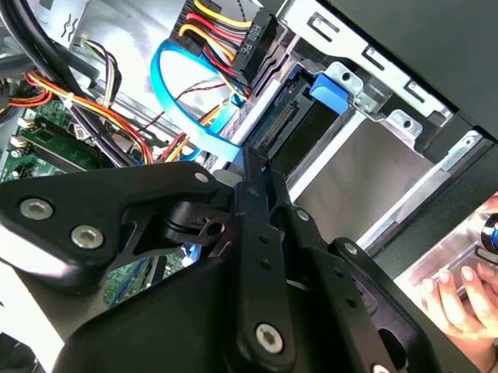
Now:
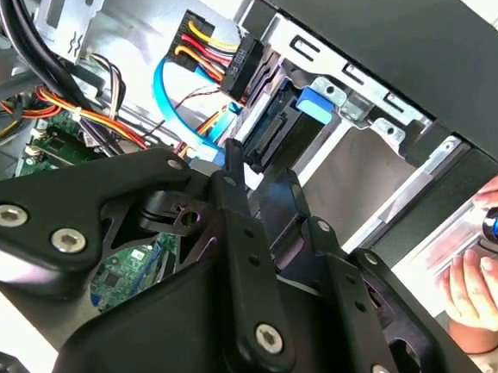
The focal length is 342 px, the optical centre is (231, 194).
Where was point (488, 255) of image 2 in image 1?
[482, 265]
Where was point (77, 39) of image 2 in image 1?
[71, 22]
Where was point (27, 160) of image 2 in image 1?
[12, 153]
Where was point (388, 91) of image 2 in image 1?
[409, 79]
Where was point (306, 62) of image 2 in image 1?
[324, 43]
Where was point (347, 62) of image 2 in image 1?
[368, 44]
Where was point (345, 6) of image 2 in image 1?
out of view
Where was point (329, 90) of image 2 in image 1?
[345, 77]
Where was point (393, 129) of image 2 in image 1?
[409, 122]
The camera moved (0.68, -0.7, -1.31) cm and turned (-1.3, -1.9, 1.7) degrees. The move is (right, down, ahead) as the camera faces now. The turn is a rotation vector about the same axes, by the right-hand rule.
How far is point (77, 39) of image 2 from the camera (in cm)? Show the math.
In image 1: (71, 22)
Lens distortion: small
Without the rotation = (71, 22) rotated by (1.3, 1.9, -1.7) degrees = (78, 20)
Parallax in y = 20 - 39 = -19 px
Pixels from centre = 20 - 194 = -174 px
Depth = (focal length * move down - pixels from centre * move ahead) / parallax = (342 * (-0.7) - (-174) * (-1.31)) / (-19) = (-239.4 - 227.94) / (-19) = -467.34 / (-19) = 24.6 cm
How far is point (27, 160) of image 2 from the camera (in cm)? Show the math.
In image 1: (12, 153)
Lens distortion: small
Without the rotation = (12, 153) rotated by (1.3, 1.9, -1.7) degrees = (26, 152)
Parallax in y = 152 - 160 = -8 px, too small to triangulate
Depth by eye: about 33.2 cm
